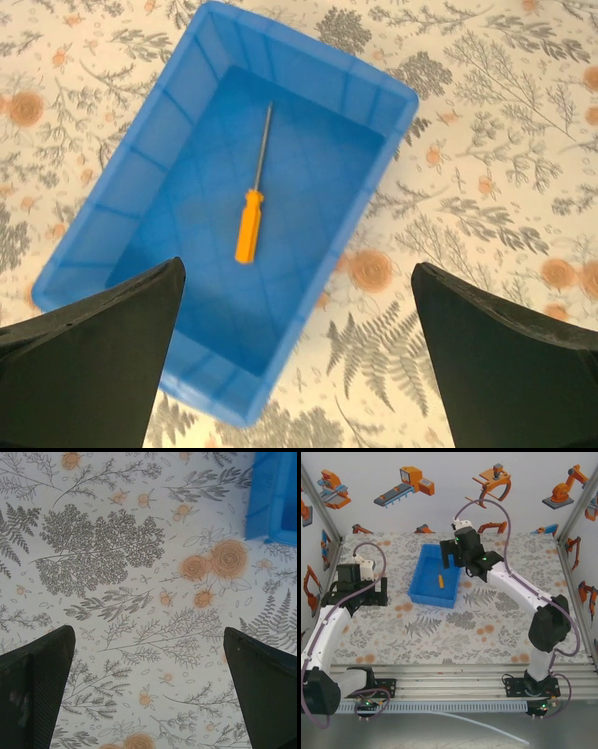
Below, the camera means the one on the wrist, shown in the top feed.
[request] Estimate how far from the lens the bin seen at column 366, row 96 is.
1. 22.4 centimetres
2. 31.4 centimetres
[reply] 2
[request] Compute the depth of the spot at column 487, row 240 in camera coordinates.
1. 22.0 centimetres
2. 13.8 centimetres
3. 35.0 centimetres
[reply] 3
[request] Find the real distance, not the image one, between the bin seen at column 366, row 96 and the screwdriver seen at column 250, row 226.
1. 15.5 centimetres
2. 7.8 centimetres
[reply] 1
[request] Give me the difference in range between the screwdriver seen at column 250, row 226 and the spot at column 474, row 313, the first being farther.
1. 24.4 centimetres
2. 43.0 centimetres
[reply] 1
[request] Say which is nearer to the lens: the spot at column 95, row 398 or the spot at column 114, row 254.
1. the spot at column 114, row 254
2. the spot at column 95, row 398
[reply] 2
[request] camera to the spot at column 143, row 225 distance pls
1. 19.1 centimetres
2. 69.9 centimetres
3. 36.5 centimetres
[reply] 3
